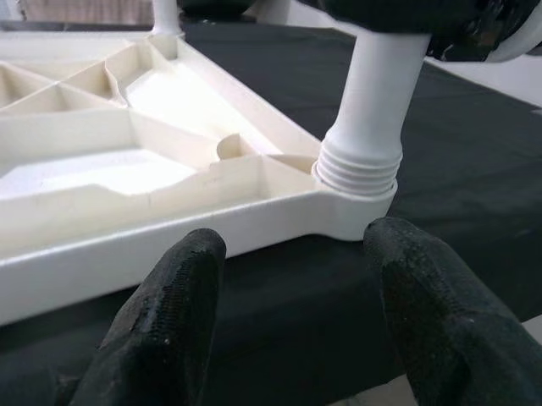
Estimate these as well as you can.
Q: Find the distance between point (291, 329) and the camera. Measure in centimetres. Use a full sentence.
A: The distance from the camera to point (291, 329) comes out to 17.9cm.
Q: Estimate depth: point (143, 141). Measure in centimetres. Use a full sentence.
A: The estimated depth of point (143, 141) from the camera is 27.2cm.
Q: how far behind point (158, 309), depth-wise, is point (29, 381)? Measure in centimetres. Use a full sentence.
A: Seen from the camera, point (29, 381) lies further off than point (158, 309) by about 8.4cm.
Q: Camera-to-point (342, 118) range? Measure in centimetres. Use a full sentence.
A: Point (342, 118) sits 20.5cm from the camera.
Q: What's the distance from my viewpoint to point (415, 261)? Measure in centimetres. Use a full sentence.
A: From the lens, point (415, 261) is about 7.1cm away.
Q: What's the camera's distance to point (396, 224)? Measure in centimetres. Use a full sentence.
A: Point (396, 224) sits 8.7cm from the camera.
